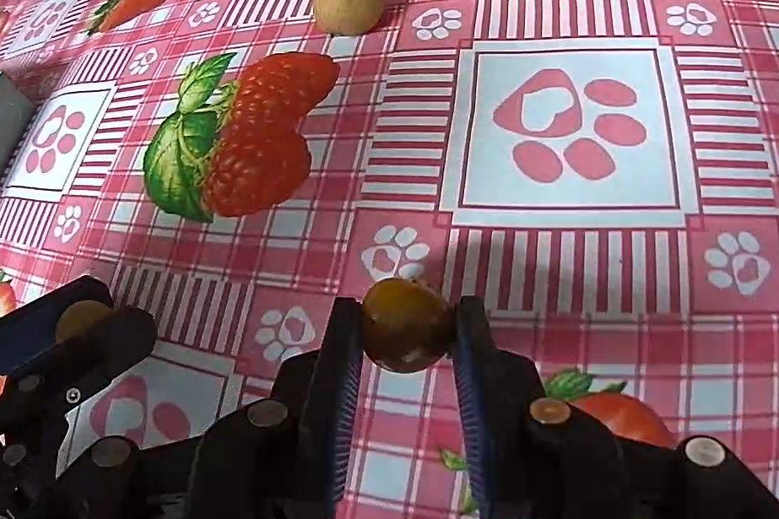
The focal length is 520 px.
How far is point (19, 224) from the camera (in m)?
0.209
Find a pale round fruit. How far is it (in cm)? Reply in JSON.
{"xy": [348, 2], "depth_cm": 18.5}
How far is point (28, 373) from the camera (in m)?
0.111
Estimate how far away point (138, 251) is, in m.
0.177
